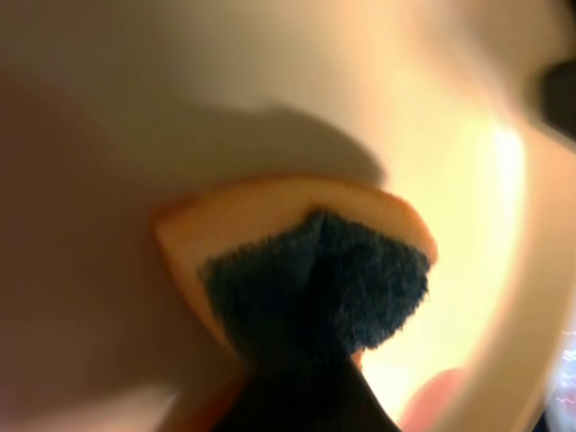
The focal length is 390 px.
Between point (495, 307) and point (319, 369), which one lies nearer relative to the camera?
point (319, 369)

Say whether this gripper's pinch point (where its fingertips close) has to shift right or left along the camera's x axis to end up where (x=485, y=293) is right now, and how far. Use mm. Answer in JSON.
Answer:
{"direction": "right", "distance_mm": 59}

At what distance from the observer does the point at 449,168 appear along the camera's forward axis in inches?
4.16

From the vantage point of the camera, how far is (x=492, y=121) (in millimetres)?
104

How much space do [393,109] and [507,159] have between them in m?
0.041

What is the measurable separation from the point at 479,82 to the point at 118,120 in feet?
0.283

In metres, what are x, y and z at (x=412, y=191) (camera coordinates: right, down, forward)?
(0.033, -0.007, 0.103)

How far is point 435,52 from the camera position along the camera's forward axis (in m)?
0.092

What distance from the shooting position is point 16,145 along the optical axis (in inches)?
2.65

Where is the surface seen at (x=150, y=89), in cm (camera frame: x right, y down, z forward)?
(-2.6, -2.4, 7.6)

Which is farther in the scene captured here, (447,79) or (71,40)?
(447,79)

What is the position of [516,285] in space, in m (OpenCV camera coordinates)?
(0.073, 0.022, 0.121)

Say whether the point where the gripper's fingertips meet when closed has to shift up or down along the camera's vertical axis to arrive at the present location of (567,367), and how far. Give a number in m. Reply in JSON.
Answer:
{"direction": "down", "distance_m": 0.029}

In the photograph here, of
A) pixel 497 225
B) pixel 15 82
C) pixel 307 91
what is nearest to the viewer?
pixel 15 82

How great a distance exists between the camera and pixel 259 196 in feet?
0.290

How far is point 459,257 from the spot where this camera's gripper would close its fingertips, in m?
0.055

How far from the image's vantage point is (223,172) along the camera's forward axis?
0.085m

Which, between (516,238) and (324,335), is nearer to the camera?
(324,335)

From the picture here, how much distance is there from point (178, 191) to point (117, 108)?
0.019 m

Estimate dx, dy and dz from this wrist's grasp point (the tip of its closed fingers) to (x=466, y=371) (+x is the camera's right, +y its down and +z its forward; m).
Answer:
(0.055, 0.018, 0.030)

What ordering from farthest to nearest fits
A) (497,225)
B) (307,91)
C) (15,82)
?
(497,225) → (307,91) → (15,82)

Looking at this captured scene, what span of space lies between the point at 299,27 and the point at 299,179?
0.106ft

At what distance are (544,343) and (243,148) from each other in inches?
4.41

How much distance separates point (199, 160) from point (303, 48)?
0.032 metres

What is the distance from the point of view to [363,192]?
9.5 cm

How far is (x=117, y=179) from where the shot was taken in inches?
3.03

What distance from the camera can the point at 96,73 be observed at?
72 millimetres
